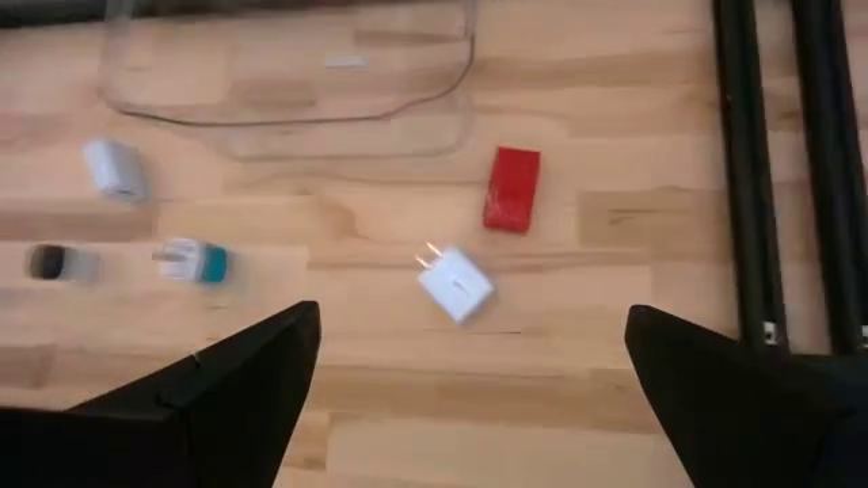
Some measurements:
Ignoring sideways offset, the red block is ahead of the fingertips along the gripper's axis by 24cm.
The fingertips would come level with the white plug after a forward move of 20cm.
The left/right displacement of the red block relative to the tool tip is 5cm to the right.
